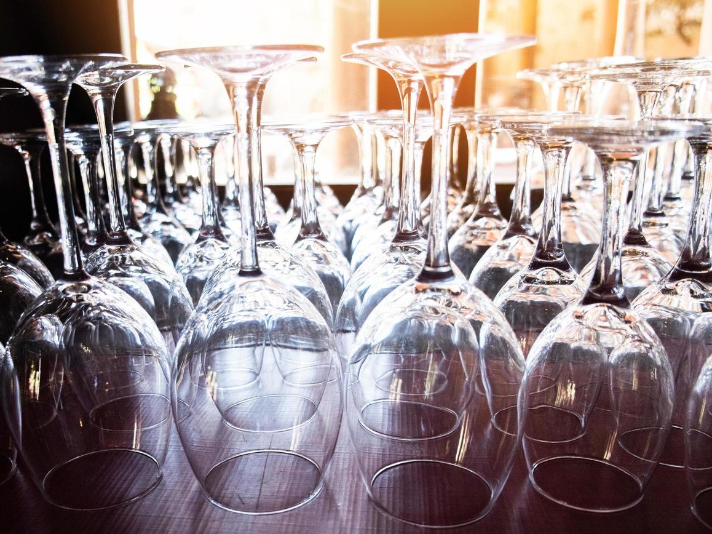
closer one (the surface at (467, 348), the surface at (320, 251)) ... surface at (467, 348)
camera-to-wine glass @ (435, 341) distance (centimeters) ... 40.9
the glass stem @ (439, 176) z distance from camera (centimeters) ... 38.0
